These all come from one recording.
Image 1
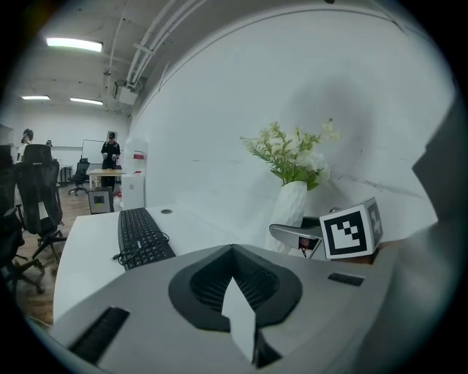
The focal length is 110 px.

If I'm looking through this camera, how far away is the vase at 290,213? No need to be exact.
Its depth is about 22 cm.
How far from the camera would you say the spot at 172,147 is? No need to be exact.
The spot at 172,147 sits about 81 cm away.
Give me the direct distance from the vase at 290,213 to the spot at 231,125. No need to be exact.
I get 45 cm.
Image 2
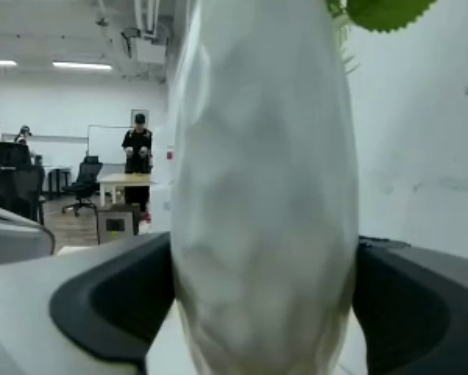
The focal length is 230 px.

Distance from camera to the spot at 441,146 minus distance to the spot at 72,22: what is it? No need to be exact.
Estimated -344 cm.
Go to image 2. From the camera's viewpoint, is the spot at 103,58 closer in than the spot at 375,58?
no
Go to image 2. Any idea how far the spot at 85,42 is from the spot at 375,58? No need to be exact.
~649 cm
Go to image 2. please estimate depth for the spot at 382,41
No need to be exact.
Roughly 22 cm from the viewpoint.
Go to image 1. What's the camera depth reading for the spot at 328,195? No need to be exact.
About 28 cm from the camera.
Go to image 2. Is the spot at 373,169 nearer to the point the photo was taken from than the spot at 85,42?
yes
